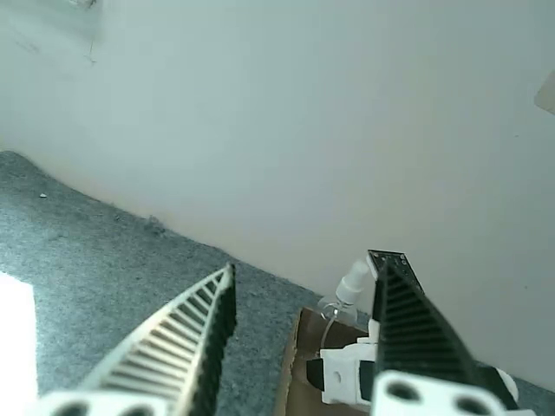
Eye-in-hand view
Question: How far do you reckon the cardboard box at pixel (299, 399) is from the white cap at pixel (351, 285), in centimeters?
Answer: 12.8

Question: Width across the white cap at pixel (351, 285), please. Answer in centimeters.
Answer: 2.1

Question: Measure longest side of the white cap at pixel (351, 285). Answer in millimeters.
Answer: 44

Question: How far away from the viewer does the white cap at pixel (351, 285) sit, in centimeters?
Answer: 37.1

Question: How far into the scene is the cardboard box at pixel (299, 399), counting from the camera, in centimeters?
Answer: 39.2

